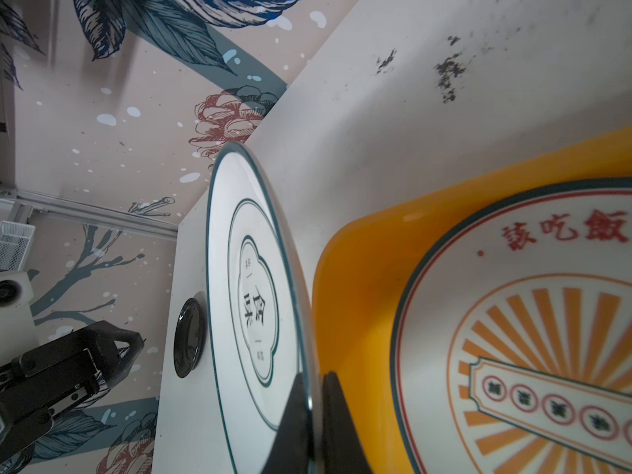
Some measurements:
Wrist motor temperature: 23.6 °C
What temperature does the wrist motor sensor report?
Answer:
The wrist motor sensor reports 23.6 °C.
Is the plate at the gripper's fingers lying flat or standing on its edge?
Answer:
It is standing on its edge.
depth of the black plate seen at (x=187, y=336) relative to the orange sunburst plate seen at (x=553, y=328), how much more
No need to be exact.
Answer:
46 centimetres
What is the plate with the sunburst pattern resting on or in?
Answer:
The sunburst plate is resting on or in a yellow-orange tray-like object.
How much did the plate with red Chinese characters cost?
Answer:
The photo doesn't show what that plate cost, so I can't tell.
